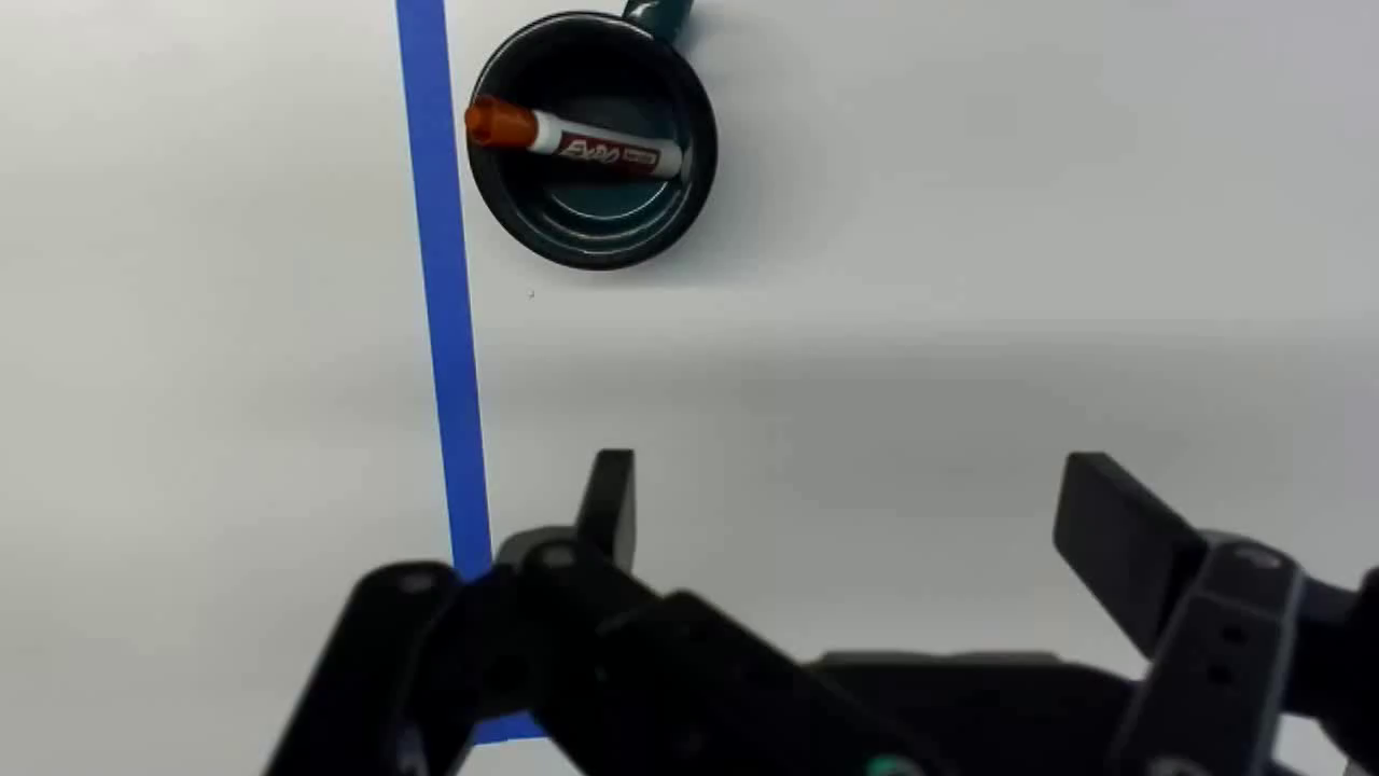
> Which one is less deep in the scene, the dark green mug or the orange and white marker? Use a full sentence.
Measured from the camera, the closer of the dark green mug and the orange and white marker is the orange and white marker.
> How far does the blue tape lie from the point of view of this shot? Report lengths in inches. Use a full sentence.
The range from the camera to the blue tape is 18.2 inches.
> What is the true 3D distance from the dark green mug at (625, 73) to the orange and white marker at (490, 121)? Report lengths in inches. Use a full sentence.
The Euclidean distance from the dark green mug at (625, 73) to the orange and white marker at (490, 121) measures 3.9 inches.
